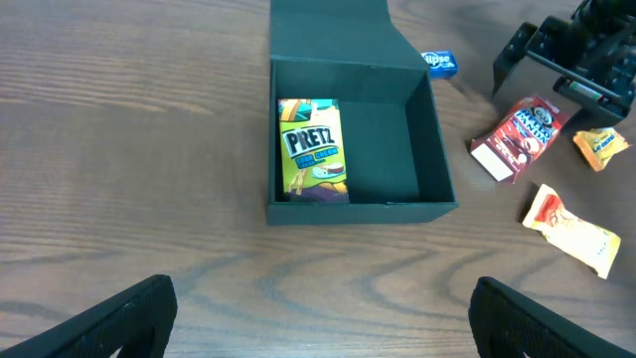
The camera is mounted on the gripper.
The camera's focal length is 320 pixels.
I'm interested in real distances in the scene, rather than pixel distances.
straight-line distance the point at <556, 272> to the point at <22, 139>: 27 in
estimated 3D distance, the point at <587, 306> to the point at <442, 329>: 8 in
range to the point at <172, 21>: 19 in
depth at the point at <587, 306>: 16 in
